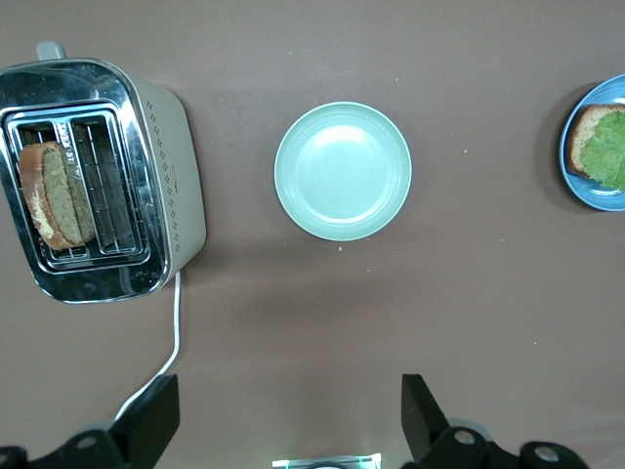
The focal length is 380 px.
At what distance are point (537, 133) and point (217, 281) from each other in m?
0.543

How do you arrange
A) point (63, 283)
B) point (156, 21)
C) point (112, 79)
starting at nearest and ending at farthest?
1. point (112, 79)
2. point (63, 283)
3. point (156, 21)

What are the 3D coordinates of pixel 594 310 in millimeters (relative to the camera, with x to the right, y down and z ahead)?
(472, 121, 635)

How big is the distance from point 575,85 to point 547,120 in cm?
6.1

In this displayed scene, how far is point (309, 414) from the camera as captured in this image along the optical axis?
661mm

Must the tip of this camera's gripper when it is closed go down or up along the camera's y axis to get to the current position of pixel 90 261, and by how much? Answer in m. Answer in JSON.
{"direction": "up", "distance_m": 0.038}

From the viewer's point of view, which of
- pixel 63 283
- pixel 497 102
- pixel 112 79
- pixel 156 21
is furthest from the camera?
pixel 497 102

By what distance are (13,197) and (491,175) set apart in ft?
2.012

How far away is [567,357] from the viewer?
65.3cm

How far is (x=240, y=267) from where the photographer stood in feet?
1.962

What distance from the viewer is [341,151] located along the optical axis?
21.90 inches

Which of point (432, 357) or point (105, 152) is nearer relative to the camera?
point (105, 152)

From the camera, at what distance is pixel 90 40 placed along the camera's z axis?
51.9 cm

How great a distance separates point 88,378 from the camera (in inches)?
24.87

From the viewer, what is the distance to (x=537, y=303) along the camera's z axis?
0.629 m

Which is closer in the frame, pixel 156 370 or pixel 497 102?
pixel 497 102

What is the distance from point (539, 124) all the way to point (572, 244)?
0.666 feet

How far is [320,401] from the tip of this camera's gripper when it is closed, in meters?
0.539

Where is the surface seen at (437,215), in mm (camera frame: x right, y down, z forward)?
(189, -36, 590)

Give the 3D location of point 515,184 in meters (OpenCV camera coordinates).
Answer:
(0.309, -0.084, 0.583)

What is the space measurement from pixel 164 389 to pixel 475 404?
2.212 ft

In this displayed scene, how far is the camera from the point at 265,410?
657 millimetres

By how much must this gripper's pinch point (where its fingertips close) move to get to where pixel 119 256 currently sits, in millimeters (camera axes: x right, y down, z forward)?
(-198, -43, 237)

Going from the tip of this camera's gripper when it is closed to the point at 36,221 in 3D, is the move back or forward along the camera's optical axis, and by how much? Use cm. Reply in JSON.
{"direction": "forward", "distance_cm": 17.9}

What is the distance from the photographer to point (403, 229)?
1.945 ft

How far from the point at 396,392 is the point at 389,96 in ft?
1.602

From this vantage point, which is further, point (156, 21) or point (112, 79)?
point (156, 21)
